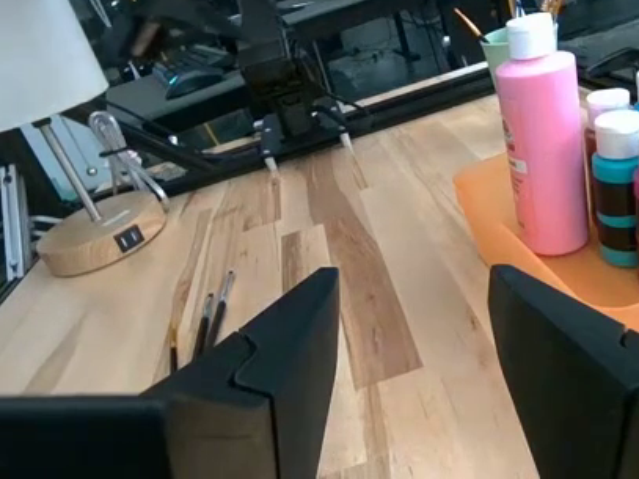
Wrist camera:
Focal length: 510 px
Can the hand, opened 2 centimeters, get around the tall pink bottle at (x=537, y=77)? nope
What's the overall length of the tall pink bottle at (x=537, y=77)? 16.4 centimeters
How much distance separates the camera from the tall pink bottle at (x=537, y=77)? 30.6 centimeters
